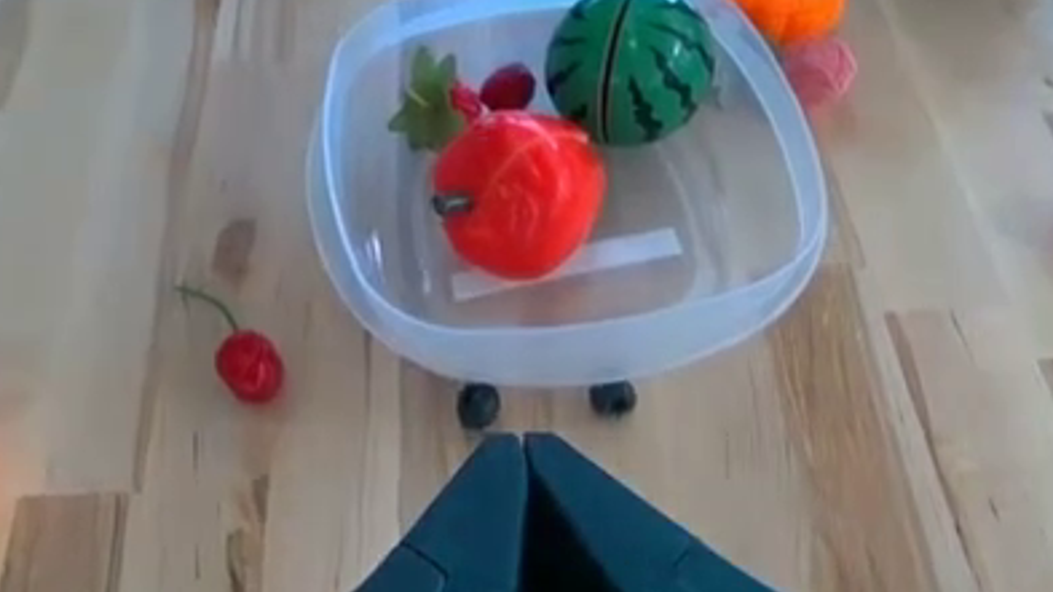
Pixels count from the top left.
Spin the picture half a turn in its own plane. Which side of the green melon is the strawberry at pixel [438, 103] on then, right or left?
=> right
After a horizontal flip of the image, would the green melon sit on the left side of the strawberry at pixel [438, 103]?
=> yes
